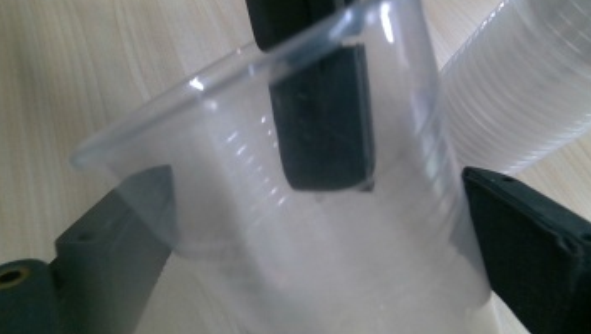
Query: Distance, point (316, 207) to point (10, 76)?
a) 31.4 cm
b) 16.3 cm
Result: b)
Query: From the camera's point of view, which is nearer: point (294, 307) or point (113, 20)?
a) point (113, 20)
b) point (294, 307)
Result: b)
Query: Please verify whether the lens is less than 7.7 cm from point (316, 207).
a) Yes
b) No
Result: b)
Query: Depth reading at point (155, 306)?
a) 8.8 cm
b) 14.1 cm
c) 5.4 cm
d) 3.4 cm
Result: b)
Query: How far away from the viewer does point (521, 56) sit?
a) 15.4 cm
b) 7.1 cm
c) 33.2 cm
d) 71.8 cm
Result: a)
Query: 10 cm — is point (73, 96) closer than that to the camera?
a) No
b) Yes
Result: a)
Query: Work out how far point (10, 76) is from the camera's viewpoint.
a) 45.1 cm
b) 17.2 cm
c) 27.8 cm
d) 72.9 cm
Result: b)
